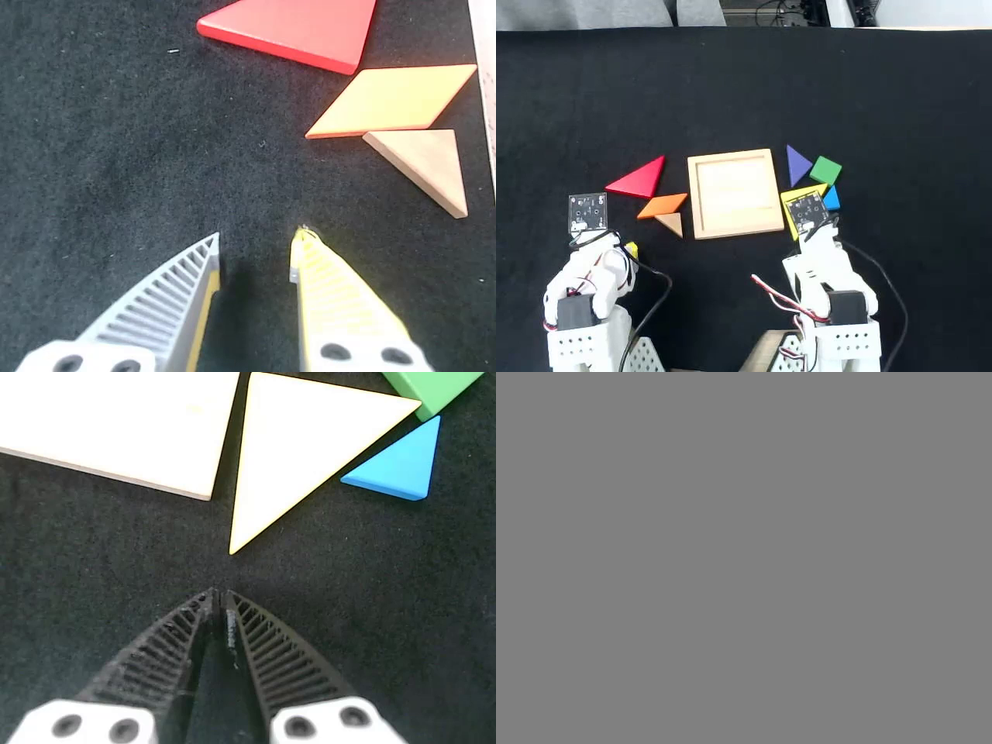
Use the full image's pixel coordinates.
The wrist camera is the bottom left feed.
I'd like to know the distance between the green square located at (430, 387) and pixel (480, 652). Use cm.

~10.9 centimeters

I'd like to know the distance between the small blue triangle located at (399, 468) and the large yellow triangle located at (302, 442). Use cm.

~4.0 centimeters

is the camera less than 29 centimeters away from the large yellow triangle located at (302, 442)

yes

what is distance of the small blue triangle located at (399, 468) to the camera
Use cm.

~13.8 centimeters

